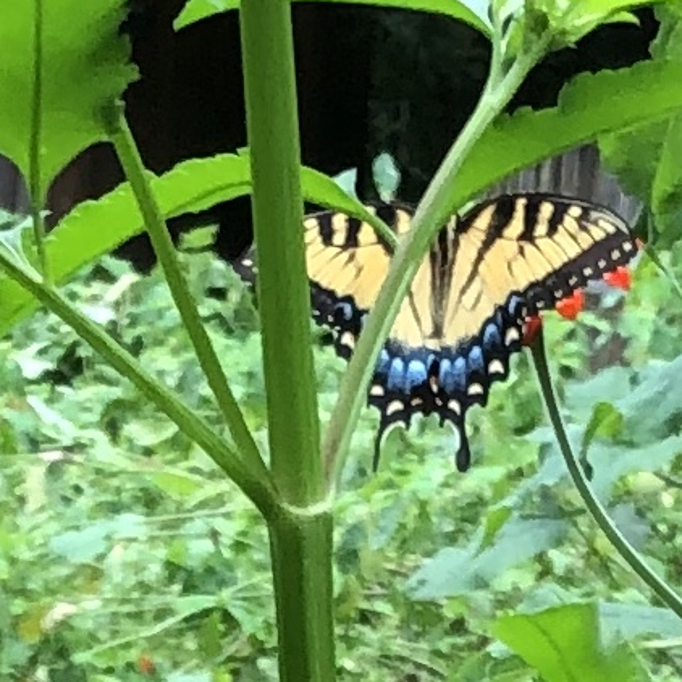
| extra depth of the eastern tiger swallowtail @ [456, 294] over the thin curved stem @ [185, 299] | 0.26 m. |
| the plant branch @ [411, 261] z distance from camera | 0.42 m. |
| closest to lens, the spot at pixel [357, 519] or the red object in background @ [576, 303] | The red object in background @ [576, 303]. |
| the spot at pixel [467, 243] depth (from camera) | 0.66 m. |
